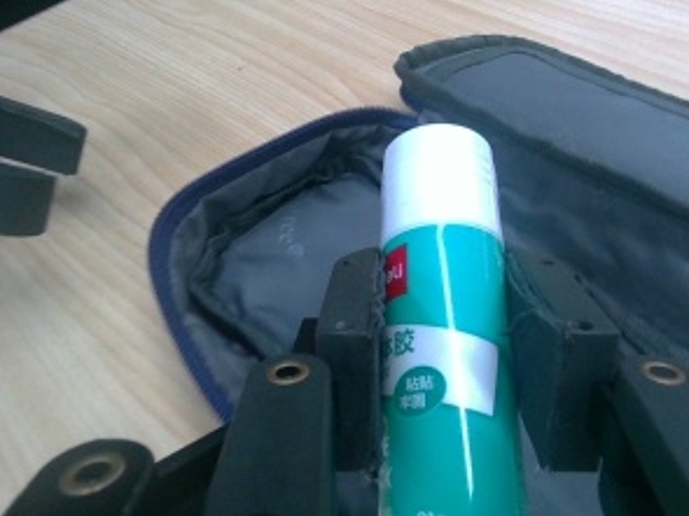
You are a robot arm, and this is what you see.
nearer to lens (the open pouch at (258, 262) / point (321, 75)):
open pouch at (258, 262)
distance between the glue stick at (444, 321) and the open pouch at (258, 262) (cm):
13.1
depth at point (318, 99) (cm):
28.1
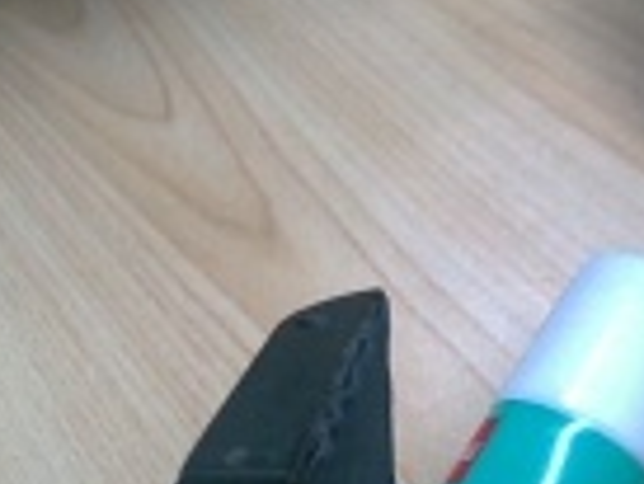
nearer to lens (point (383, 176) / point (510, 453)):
point (510, 453)
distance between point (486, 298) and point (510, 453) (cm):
4.3
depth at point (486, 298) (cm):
16.3
